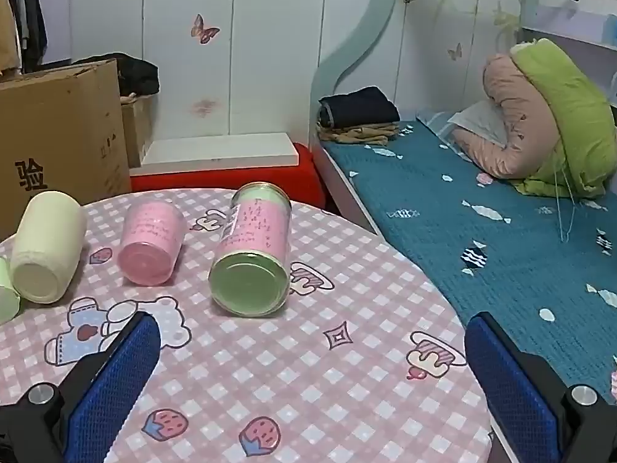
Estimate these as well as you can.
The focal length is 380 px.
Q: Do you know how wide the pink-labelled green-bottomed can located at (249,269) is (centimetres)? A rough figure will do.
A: 6cm
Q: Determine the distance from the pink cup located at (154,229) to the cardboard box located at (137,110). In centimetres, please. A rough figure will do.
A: 120cm
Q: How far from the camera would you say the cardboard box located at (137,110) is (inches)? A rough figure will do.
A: 53in
